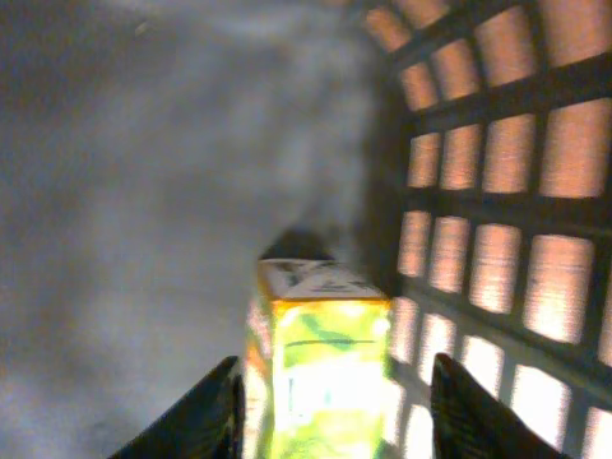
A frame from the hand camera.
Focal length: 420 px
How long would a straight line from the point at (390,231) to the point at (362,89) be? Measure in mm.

61 mm

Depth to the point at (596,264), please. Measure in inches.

3.4 in

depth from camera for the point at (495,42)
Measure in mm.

115 mm

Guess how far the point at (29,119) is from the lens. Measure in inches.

6.1 in

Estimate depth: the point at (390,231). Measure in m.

0.175 m

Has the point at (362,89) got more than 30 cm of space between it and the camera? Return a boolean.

False

